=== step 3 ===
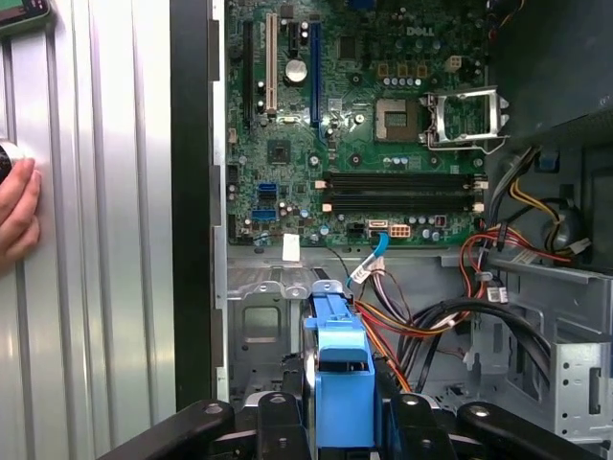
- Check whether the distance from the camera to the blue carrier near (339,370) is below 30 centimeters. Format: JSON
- {"value": true}
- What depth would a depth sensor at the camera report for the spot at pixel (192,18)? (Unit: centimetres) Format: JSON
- {"value_cm": 19.1}
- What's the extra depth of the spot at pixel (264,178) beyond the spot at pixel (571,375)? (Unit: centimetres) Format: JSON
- {"value_cm": 12.9}
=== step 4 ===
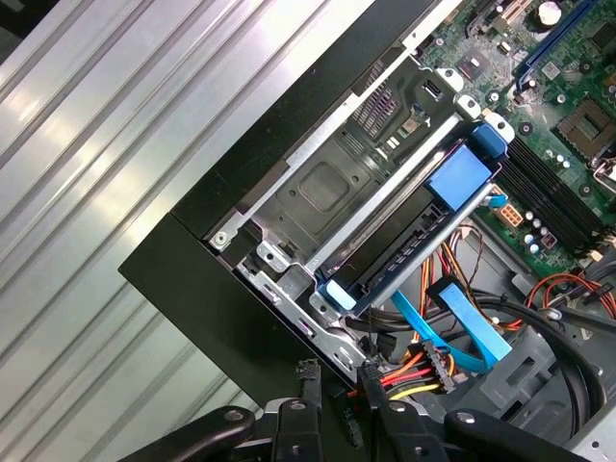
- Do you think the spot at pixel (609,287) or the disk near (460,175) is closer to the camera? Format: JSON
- {"value": "disk near (460,175)"}
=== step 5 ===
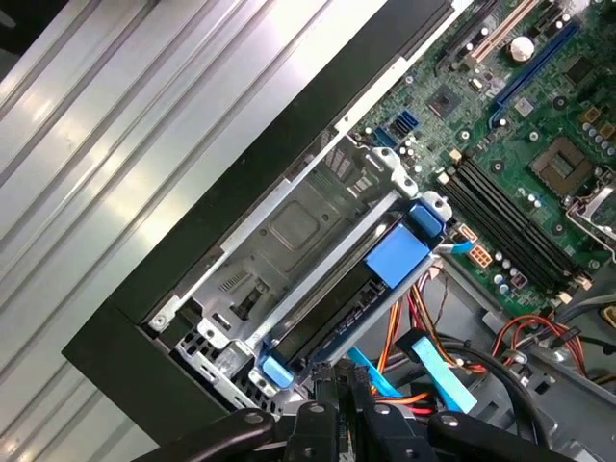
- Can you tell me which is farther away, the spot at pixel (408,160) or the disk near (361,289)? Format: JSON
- {"value": "spot at pixel (408,160)"}
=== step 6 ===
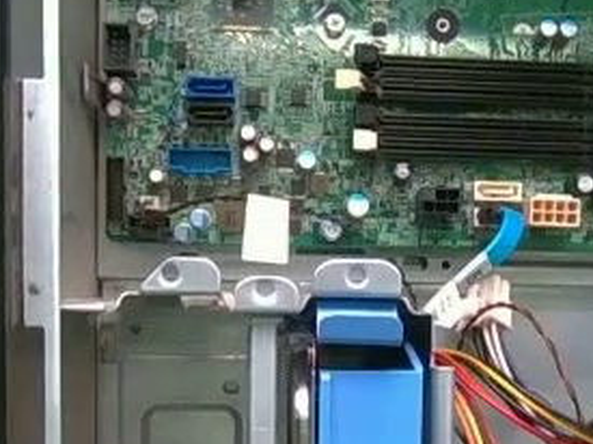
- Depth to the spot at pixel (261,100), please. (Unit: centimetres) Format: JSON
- {"value_cm": 31.1}
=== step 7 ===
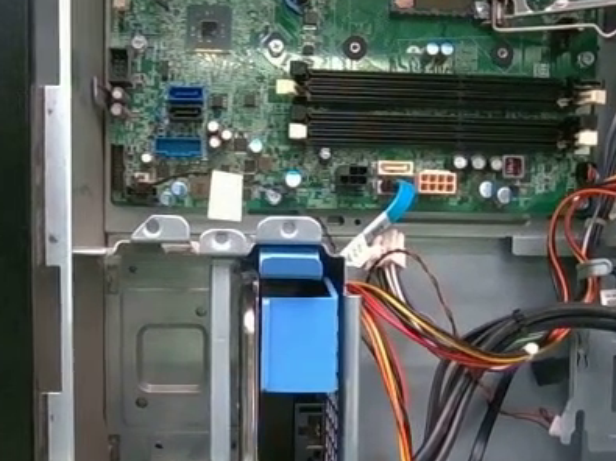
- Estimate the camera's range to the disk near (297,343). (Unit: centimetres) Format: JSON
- {"value_cm": 16.7}
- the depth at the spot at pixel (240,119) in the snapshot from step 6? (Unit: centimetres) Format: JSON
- {"value_cm": 31.2}
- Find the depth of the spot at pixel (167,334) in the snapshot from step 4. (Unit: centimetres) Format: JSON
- {"value_cm": 34.1}
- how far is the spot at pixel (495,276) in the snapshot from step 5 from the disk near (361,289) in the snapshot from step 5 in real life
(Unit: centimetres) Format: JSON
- {"value_cm": 18.4}
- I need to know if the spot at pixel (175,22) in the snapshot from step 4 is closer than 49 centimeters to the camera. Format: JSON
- {"value": true}
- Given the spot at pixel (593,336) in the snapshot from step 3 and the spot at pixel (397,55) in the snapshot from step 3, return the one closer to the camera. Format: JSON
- {"value": "spot at pixel (593,336) in the snapshot from step 3"}
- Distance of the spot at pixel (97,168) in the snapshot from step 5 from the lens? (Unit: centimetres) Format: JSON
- {"value_cm": 34.4}
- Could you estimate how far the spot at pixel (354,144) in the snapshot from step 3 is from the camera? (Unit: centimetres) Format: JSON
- {"value_cm": 35.6}
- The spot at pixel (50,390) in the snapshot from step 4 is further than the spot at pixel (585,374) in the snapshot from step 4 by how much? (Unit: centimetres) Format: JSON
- {"value_cm": 10.7}
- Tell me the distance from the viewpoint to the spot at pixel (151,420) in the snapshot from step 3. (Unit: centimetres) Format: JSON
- {"value_cm": 36.9}
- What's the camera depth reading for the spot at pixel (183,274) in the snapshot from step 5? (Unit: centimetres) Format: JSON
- {"value_cm": 17.3}
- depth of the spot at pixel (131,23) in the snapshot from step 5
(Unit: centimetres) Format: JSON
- {"value_cm": 33.8}
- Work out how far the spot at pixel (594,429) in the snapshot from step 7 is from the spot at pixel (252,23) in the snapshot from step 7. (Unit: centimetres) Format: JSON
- {"value_cm": 25.0}
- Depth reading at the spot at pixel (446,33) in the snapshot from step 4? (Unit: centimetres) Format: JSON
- {"value_cm": 32.3}
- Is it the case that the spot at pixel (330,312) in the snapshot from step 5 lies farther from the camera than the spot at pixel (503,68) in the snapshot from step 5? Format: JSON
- {"value": false}
